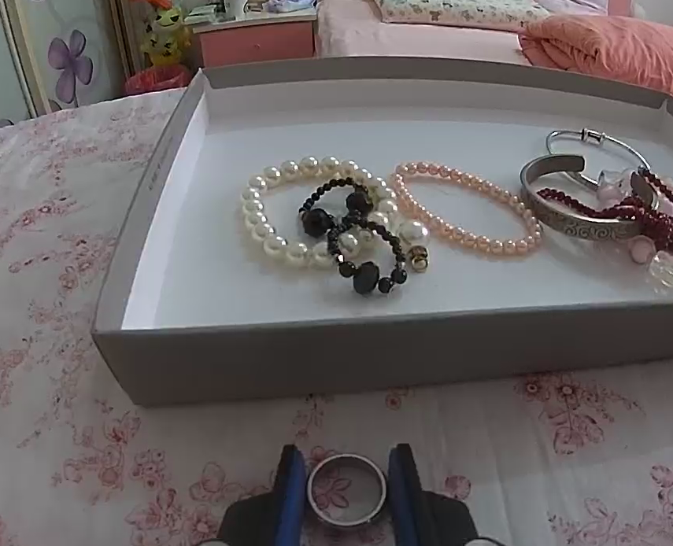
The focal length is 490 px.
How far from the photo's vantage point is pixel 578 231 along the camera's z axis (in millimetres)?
182

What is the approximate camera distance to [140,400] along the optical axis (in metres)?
0.133

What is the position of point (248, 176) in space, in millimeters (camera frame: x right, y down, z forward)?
(-42, -47, 228)

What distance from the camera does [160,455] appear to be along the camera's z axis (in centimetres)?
12.5

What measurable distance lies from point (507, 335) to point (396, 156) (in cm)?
13.9

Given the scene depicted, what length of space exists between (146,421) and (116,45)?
2.205 meters

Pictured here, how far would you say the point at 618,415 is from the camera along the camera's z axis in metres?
0.130

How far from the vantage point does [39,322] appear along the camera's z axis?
16.5 cm

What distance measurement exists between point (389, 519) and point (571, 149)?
0.234 m

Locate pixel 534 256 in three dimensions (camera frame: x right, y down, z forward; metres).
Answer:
(0.079, -0.008, 0.183)

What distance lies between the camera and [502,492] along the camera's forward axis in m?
0.115

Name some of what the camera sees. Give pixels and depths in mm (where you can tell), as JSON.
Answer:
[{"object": "silver ring", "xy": [348, 499]}, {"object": "tray", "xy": [476, 361], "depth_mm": 132}]

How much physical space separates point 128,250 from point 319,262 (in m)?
0.067

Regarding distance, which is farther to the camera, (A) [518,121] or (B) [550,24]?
(B) [550,24]

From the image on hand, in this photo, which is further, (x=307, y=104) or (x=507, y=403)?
(x=307, y=104)

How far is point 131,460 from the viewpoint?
124 mm

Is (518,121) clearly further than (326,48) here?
No

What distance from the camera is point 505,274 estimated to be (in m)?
0.175
